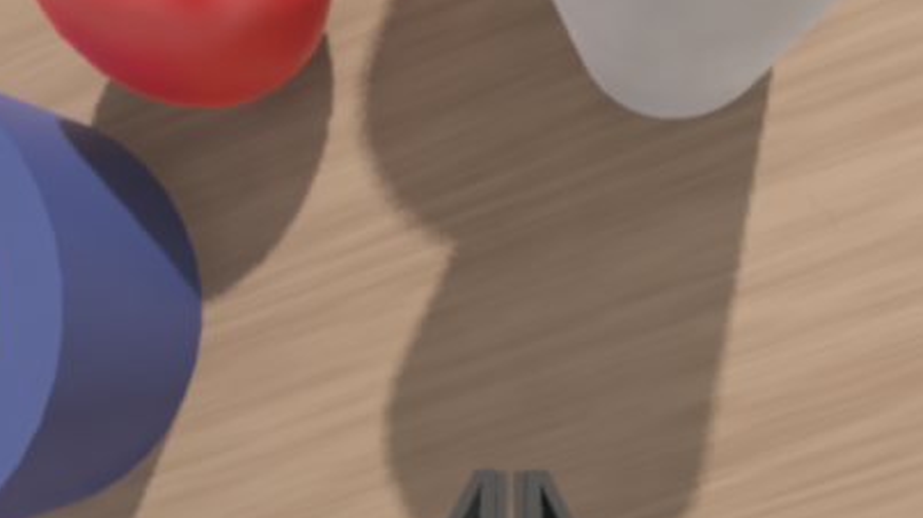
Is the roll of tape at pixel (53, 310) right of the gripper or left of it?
left

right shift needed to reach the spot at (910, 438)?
yes

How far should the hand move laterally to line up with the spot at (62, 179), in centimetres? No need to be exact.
9 cm left

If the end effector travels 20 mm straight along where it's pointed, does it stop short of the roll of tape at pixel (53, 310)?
yes

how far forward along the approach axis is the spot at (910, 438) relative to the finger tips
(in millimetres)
55 mm

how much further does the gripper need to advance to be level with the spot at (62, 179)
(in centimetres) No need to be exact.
7 cm

